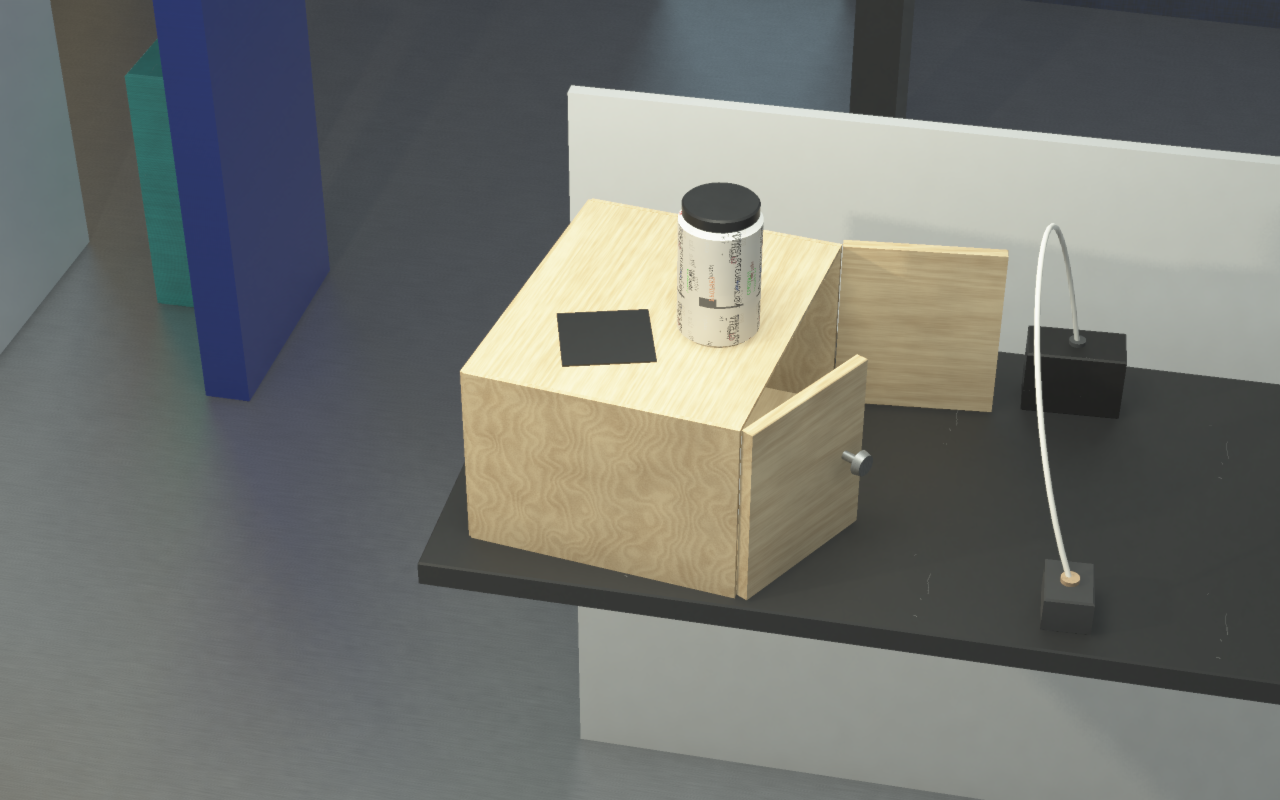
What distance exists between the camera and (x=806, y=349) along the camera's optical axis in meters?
2.571

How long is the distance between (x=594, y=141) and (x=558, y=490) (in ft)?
2.286

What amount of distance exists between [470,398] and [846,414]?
1.258ft

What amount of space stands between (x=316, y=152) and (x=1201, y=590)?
2502mm

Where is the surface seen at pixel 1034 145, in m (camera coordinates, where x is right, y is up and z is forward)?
(0.479, 0.309, 2.751)

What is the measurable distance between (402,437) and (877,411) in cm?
169.2

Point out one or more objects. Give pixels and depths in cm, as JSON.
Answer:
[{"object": "tile", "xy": [606, 338], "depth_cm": 232.8}]

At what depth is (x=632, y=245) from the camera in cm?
248.2

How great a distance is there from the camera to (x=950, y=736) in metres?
3.327

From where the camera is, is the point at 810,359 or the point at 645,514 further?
the point at 810,359

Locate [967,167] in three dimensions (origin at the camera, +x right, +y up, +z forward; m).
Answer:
(0.403, 0.286, 2.787)

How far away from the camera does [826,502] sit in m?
2.358

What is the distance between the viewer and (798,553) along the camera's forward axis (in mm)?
2357

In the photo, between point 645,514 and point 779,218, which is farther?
point 779,218

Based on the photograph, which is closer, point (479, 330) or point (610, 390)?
point (610, 390)

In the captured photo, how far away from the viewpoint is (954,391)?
2.575 metres

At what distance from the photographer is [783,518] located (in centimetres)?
230.4

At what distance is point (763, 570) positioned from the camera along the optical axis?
2317 millimetres
